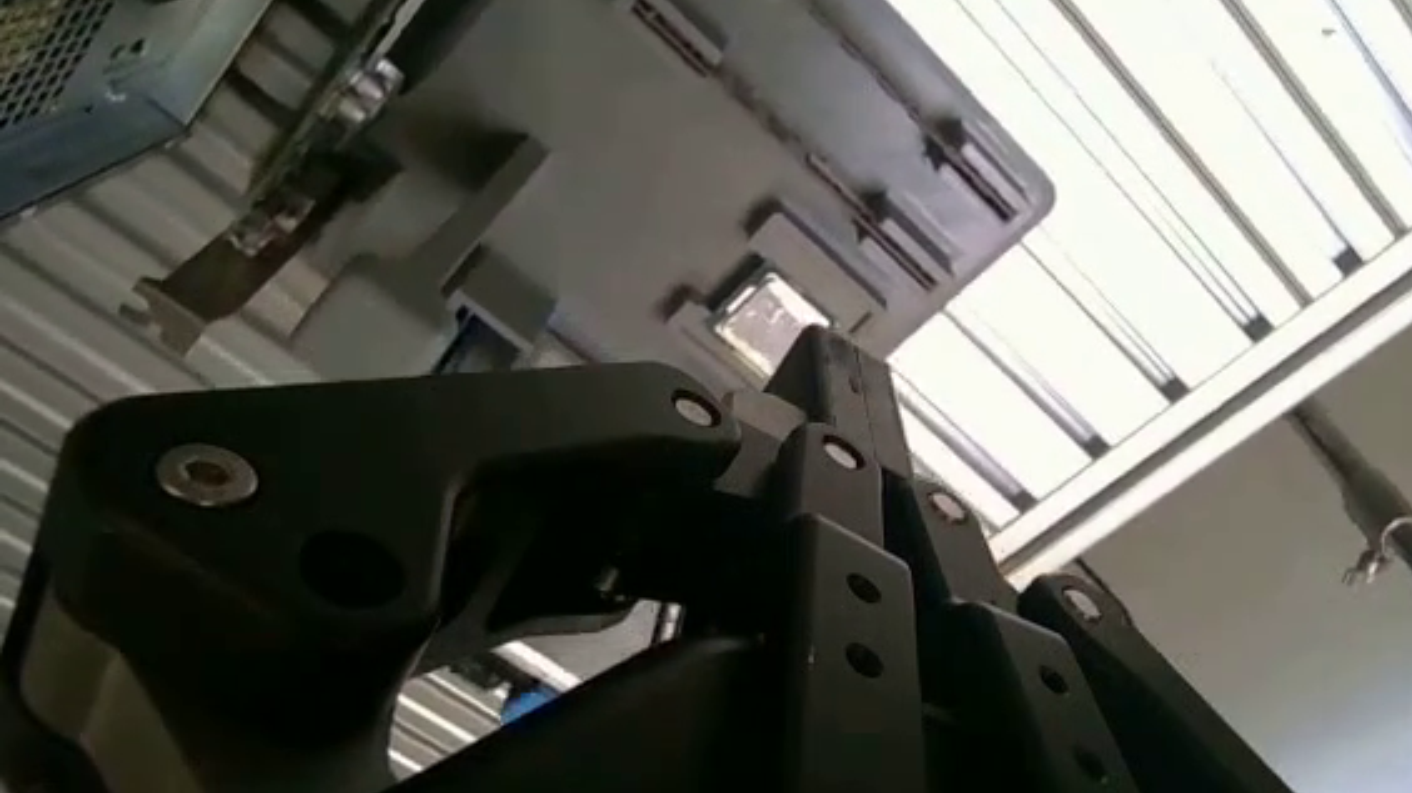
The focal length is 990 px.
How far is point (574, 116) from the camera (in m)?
0.337
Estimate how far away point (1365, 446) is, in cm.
66.3
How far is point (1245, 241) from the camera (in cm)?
36.8
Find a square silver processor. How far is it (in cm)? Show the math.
Position in the image: (764, 313)
Edges: (737, 353), (801, 290)
Size in pixels = sqrt((801 - 737)**2 + (353 - 290)**2) = 90 px
Physical size ~ 3.5 cm
Depth = focal length * physical size / size in pixels = 990 * 3.5 / 90 = 38.5 cm
